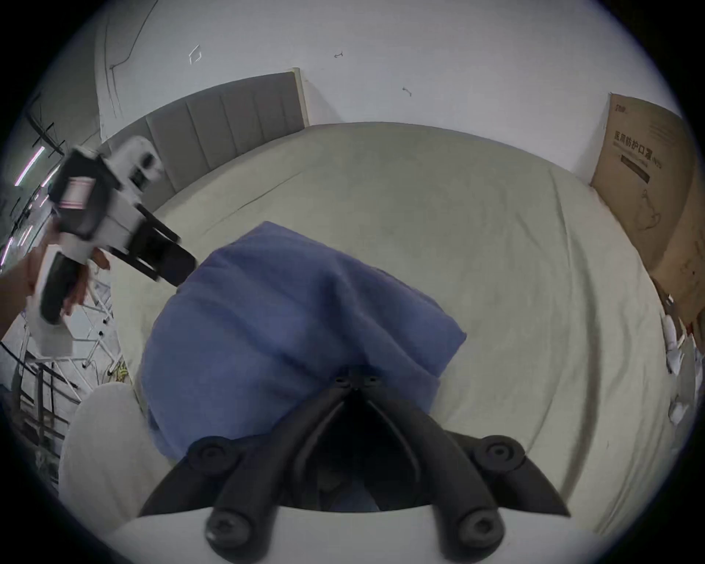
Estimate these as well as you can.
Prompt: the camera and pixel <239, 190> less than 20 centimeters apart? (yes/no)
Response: no

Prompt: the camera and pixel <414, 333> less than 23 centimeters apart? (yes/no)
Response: yes

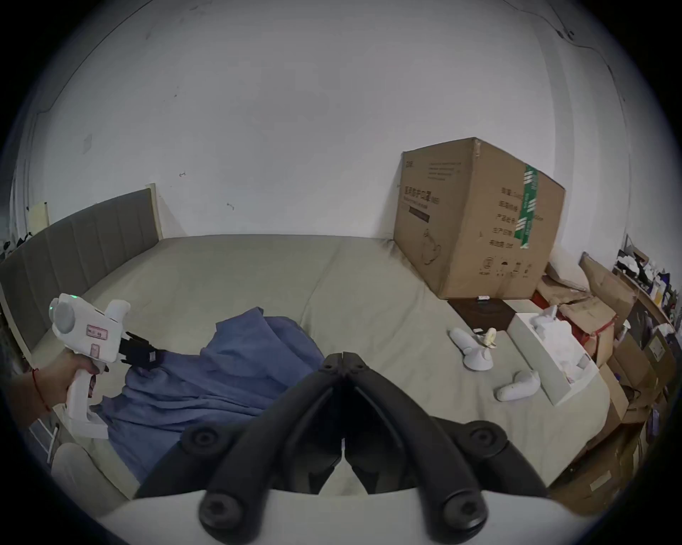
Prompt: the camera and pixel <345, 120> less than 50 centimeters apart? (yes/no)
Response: no

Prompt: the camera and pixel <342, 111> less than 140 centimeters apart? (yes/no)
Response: yes

